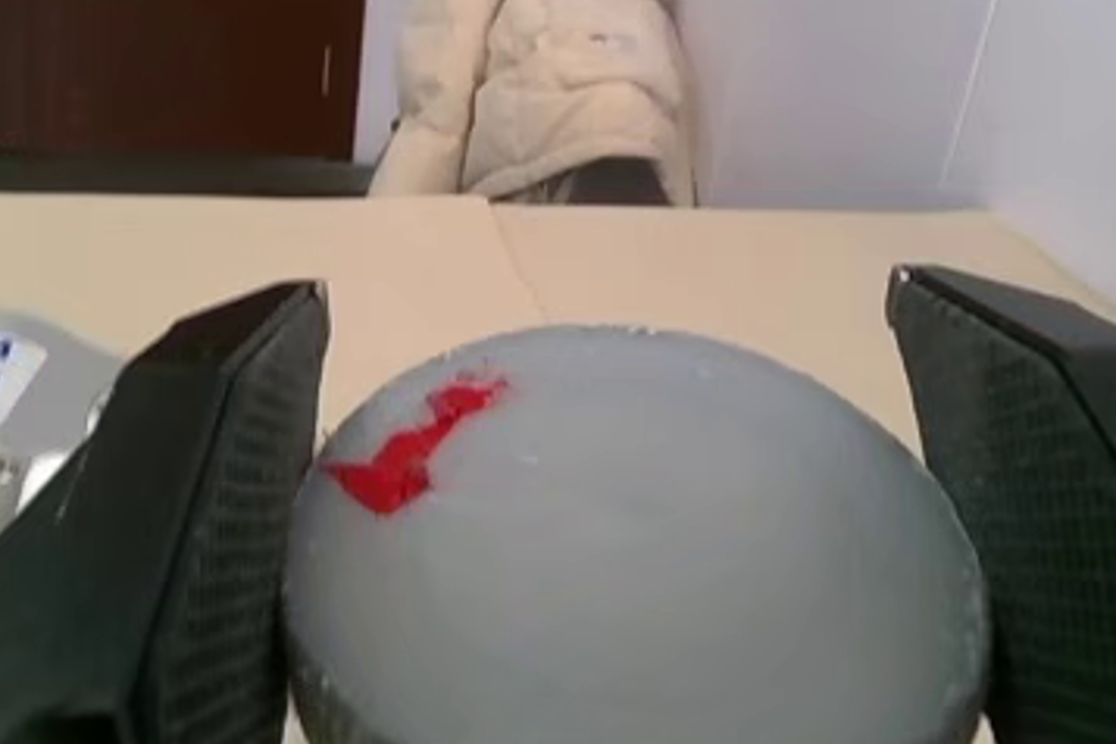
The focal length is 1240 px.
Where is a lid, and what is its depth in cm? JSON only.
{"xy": [633, 623], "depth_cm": 7.8}
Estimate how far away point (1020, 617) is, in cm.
7.8
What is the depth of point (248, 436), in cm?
7.8
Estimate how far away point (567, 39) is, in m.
1.292
